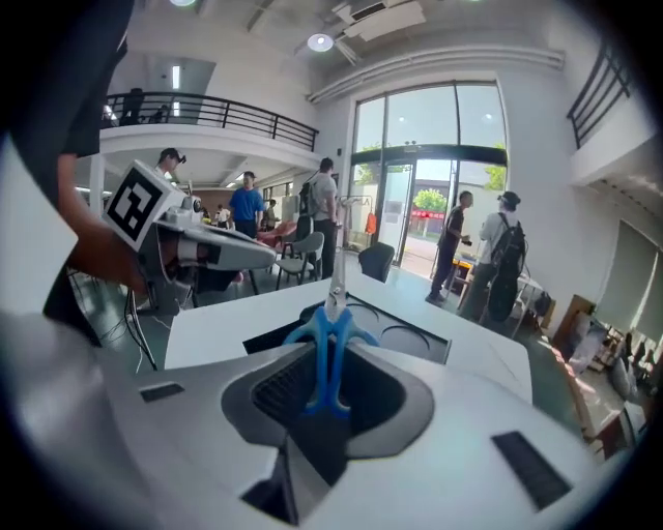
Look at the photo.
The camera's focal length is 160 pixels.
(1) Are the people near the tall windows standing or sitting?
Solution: Standing
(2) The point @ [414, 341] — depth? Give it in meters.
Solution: 0.243 metres
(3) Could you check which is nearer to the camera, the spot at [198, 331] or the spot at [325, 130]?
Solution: the spot at [198, 331]
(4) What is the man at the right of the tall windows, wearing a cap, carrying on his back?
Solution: Backpack
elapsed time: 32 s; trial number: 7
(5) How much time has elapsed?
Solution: 32 seconds
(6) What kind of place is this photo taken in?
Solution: It is a large, bright indoor hall with white walls, tall windows and an upper balcony.
